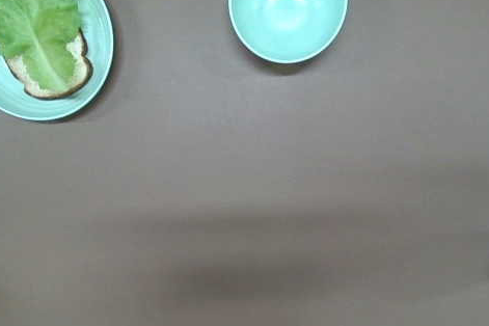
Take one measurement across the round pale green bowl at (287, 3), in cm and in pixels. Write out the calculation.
Real size ≈ 13.3 cm
Opposite edges: (229, 11), (346, 11)
Apparent size = 346 - 229 = 117 px
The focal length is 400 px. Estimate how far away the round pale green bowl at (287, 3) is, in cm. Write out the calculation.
Distance = focal length × real size / apparent size = 400 × 13.3 / 117 = 45.5 cm
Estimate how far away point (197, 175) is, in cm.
54.6
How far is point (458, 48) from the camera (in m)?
0.509
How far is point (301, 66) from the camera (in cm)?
51.6
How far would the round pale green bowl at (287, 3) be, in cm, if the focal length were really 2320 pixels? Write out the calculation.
Distance = focal length × real size / apparent size = 2320 × 13.3 / 117 = 263.7 cm
